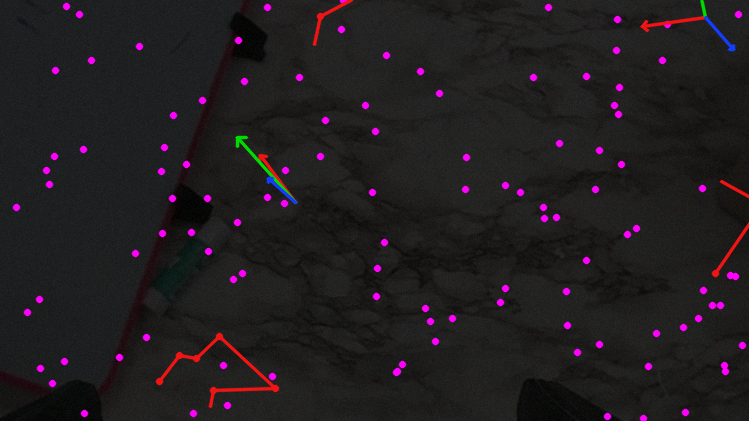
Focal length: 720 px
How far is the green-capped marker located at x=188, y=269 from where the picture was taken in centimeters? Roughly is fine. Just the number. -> 50
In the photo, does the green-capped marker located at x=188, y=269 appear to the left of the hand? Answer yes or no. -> Yes
